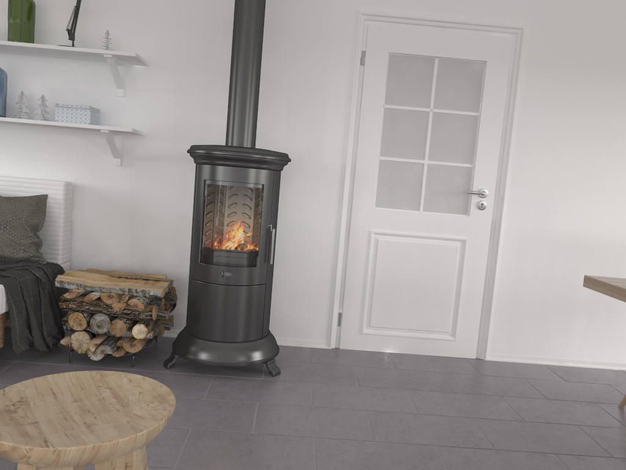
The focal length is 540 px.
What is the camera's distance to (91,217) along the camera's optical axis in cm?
333

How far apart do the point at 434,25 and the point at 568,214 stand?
143 cm

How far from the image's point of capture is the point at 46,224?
3185 mm

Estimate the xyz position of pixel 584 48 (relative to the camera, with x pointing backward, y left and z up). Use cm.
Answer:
(-329, -165, 113)

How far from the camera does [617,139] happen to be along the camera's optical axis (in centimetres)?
336

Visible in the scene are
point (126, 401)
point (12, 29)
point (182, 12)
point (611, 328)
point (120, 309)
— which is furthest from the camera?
point (12, 29)

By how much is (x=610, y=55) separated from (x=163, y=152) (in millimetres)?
2783

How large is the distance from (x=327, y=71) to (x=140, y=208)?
4.64ft

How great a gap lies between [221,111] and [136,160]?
1.96 feet

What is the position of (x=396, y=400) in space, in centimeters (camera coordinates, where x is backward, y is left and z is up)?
(-269, -41, -82)

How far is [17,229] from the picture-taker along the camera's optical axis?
115 inches

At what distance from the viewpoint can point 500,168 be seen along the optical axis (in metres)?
3.38

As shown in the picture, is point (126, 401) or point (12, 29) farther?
point (12, 29)

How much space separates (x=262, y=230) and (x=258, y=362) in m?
0.69

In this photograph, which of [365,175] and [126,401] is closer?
[126,401]

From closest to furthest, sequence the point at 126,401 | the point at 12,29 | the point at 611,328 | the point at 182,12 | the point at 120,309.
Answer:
the point at 126,401 < the point at 120,309 < the point at 182,12 < the point at 611,328 < the point at 12,29

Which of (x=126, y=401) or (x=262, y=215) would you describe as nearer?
(x=126, y=401)

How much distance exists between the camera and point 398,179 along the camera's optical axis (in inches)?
133

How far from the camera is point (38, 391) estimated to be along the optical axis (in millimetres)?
1346

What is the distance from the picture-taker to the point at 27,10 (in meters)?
6.05

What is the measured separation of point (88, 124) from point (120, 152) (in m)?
0.25

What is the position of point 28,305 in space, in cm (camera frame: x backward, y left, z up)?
(-274, 144, -36)

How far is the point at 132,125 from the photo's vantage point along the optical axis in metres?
3.28
